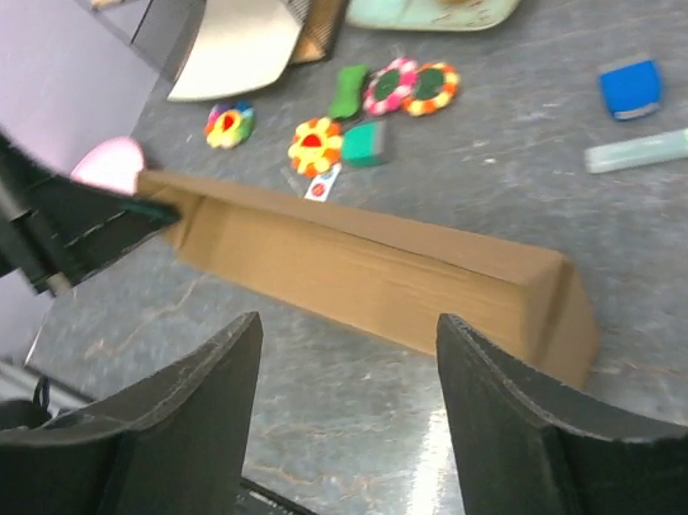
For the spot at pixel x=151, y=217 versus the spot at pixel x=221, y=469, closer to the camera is the spot at pixel x=221, y=469.
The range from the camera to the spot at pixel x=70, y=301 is 0.720 metres.
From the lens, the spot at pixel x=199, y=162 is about 0.690 metres away.
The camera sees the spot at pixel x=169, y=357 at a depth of 0.583 metres.
